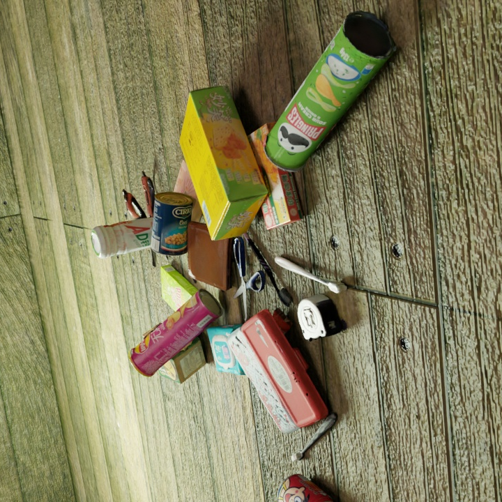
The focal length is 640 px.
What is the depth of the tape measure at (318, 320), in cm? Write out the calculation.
Edge pixels: (303, 336), (345, 322)
Physical size parallel to the image plane ≈ 6.7 cm
Size in the image = √((345 − 303)² + (336 − 322)²) = 44 px
Depth = focal length × physical size / size in the image = 640 × 6.7 / 44 = 97.5 cm
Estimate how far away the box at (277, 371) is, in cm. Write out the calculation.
Edge pixels: (250, 317), (305, 426)
Physical size parallel to the image plane ≈ 20.8 cm
Size in the image = √((305 − 250)² + (426 − 317)²) = 122 px
Depth = focal length × physical size / size in the image = 640 × 20.8 / 122 = 109.1 cm
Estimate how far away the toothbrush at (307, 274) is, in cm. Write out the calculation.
Edge pixels: (274, 259), (345, 290)
Physical size parallel to the image plane ≈ 12.0 cm
Size in the image = √((345 − 274)² + (290 − 259)²) = 77 px
Depth = focal length × physical size / size in the image = 640 × 12.0 / 77 = 99.7 cm
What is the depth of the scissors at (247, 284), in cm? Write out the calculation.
Edge pixels: (243, 236), (244, 321)
Physical size parallel to the image plane ≈ 15.4 cm
Size in the image = √((244 − 243)² + (321 − 236)²) = 85 px
Depth = focal length × physical size / size in the image = 640 × 15.4 / 85 = 116.0 cm
